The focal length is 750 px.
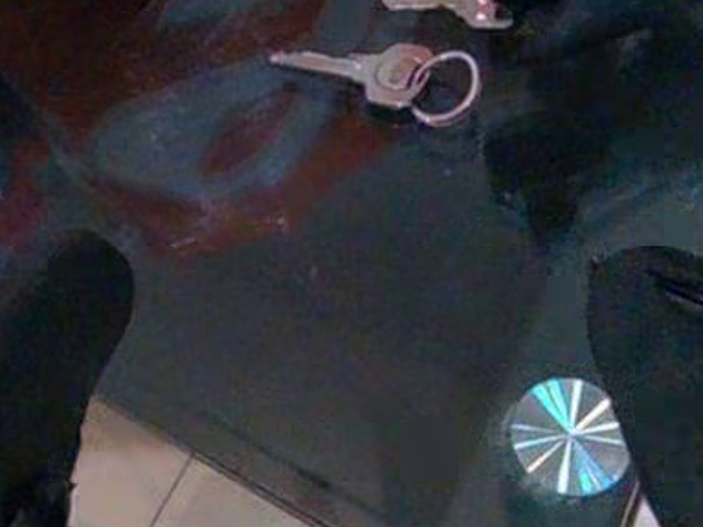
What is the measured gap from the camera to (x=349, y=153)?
0.232m

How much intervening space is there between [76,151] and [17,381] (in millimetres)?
195

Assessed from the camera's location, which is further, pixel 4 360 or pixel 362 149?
pixel 362 149

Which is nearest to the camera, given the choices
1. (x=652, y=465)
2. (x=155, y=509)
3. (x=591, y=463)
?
(x=652, y=465)

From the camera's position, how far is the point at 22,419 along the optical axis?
69mm

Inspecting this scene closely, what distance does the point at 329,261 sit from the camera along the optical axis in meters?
0.219

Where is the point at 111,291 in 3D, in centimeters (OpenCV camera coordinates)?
(-3.0, 0.4, 9.3)

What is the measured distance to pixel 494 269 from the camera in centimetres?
21.4

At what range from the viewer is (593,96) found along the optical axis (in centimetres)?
23.0

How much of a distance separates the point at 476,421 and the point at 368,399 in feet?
0.093

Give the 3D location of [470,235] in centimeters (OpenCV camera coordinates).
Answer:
(3.4, -0.8, 21.8)

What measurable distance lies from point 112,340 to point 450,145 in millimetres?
154

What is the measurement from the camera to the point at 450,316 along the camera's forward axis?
0.690ft

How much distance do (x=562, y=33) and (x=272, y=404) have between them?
13.9 cm

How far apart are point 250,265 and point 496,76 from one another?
0.097 metres

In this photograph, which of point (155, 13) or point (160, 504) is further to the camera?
point (160, 504)

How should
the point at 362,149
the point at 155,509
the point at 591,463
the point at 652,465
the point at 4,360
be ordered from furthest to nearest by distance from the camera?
the point at 155,509, the point at 362,149, the point at 591,463, the point at 652,465, the point at 4,360

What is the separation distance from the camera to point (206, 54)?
254 millimetres

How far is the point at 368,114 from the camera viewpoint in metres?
0.236

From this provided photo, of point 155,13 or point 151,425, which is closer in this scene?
point 151,425

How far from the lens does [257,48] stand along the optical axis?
252 millimetres

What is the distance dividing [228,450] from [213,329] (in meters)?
0.034

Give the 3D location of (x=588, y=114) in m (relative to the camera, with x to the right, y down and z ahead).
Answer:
(0.071, -0.045, 0.228)
